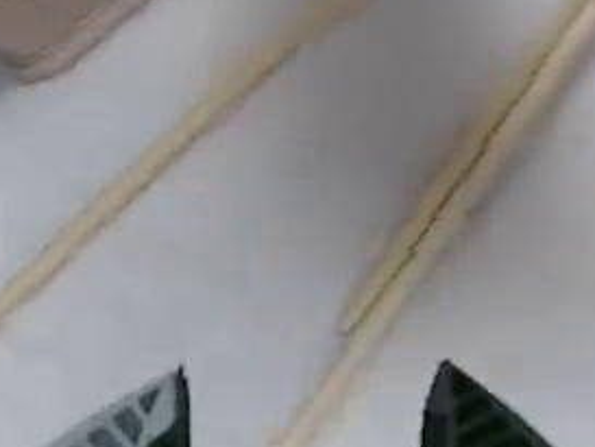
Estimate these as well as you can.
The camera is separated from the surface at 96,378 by 0.232 m.
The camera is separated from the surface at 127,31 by 0.236 m.
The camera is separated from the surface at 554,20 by 0.204 m.
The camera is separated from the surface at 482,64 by 0.208 m.
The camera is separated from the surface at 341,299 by 0.214 m.
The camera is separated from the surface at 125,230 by 0.232 m.
